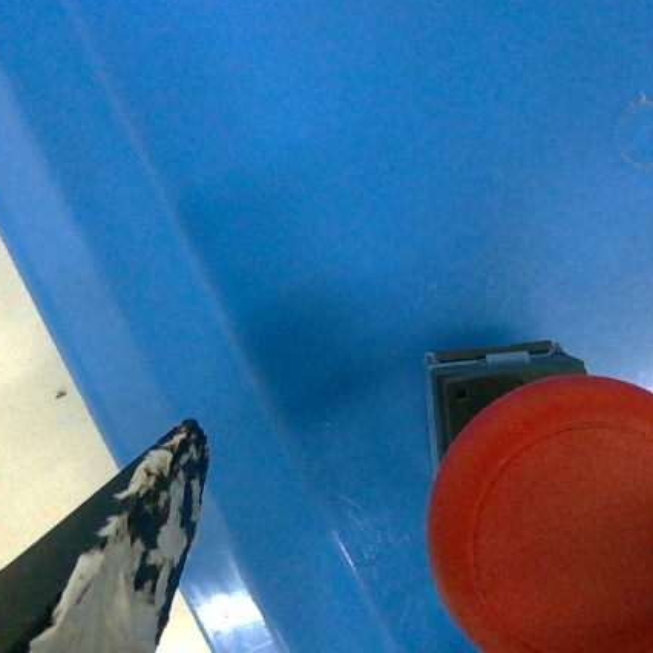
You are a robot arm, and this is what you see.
Operator: Align with the red button located at [581, 511]: left or right?
(A) left
(B) right
Robot: B
